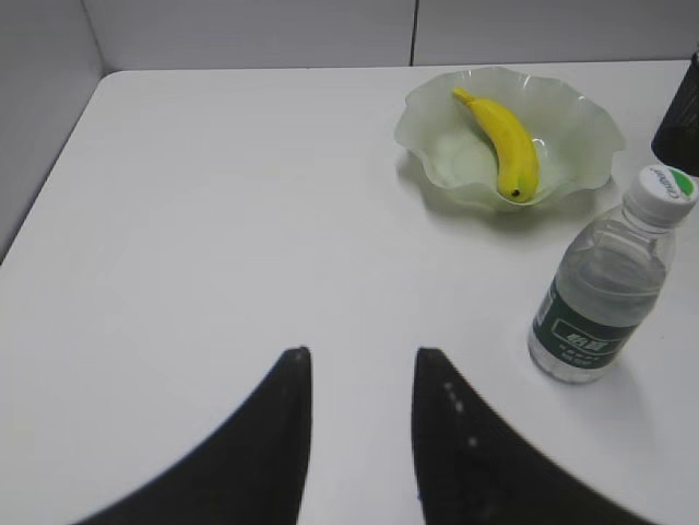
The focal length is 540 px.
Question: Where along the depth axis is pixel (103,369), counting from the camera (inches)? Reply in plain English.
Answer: Pixel (103,369) is at a depth of 15.6 inches.

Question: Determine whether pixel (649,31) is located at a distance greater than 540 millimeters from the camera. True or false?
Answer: True.

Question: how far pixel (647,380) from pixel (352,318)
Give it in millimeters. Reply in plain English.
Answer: The 3D distance between pixel (647,380) and pixel (352,318) comes to 219 millimeters.

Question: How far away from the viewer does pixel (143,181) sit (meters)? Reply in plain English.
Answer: From the viewpoint of this photo, pixel (143,181) is 0.543 meters away.

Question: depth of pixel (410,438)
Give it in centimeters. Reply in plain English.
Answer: Along the camera's viewing axis, pixel (410,438) is 36.2 centimeters out.

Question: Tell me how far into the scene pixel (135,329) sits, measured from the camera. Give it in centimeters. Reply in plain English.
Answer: The estimated depth of pixel (135,329) from the camera is 42.0 centimeters.

